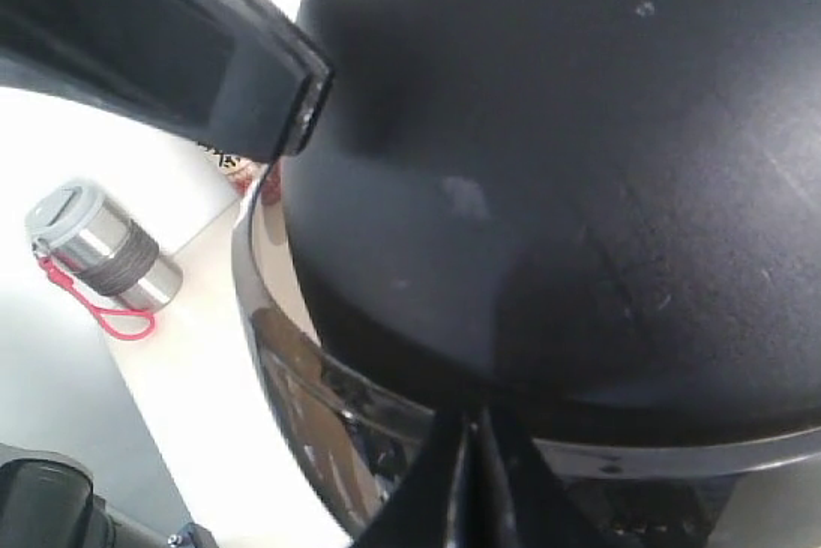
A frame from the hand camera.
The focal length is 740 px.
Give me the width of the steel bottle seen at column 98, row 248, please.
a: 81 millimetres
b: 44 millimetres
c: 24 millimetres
a: 81 millimetres
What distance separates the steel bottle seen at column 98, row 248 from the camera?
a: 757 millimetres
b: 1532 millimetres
a: 757 millimetres
